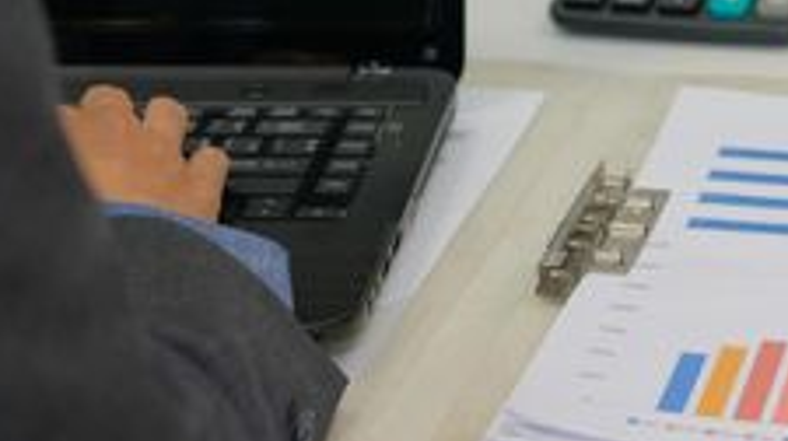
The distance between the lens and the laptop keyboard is 1.22 m.
